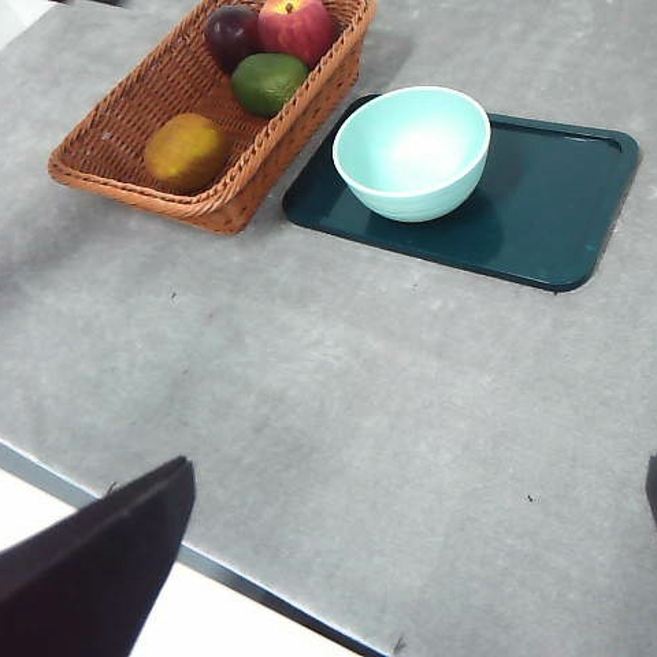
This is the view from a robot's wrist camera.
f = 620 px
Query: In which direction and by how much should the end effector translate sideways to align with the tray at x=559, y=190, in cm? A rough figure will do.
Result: right by 11 centimeters
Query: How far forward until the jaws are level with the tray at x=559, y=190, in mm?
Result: approx. 389 millimeters
